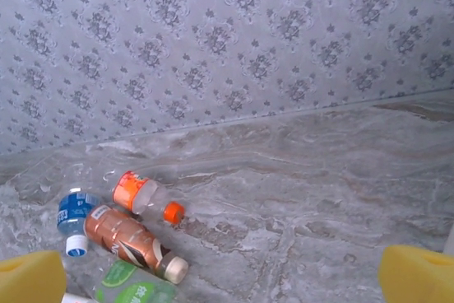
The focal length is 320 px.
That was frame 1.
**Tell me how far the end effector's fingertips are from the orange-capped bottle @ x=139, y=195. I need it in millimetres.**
Roughly 424 mm.

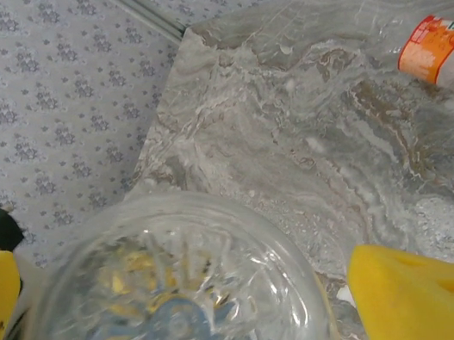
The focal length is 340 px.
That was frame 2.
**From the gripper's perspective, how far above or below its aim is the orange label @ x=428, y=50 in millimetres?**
11 mm up.

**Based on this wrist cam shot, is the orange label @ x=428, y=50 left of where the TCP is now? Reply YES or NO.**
NO.

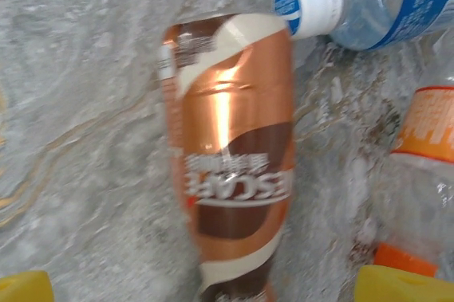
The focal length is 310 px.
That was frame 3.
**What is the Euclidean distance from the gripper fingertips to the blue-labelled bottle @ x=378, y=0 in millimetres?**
Roughly 150 mm.

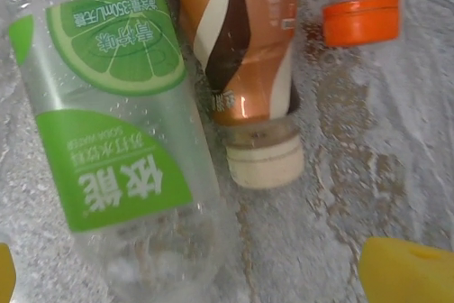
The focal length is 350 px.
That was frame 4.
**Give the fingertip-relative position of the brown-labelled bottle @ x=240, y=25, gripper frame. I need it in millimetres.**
19 mm to the right, then 51 mm up, then 56 mm forward.

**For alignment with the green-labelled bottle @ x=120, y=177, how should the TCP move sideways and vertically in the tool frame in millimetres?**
21 mm to the left, then 9 mm up.

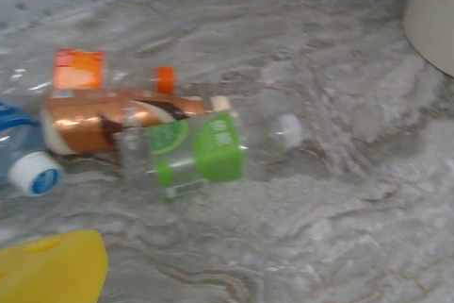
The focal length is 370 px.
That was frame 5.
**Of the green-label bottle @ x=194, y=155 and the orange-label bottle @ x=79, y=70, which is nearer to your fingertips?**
The green-label bottle.

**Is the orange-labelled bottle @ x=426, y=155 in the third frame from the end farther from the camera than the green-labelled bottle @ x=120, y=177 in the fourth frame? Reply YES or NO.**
YES.

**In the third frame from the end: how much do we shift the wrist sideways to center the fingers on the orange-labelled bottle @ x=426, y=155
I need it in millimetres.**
121 mm to the right.

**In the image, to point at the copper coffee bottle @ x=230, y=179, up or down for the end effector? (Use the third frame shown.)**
Up.

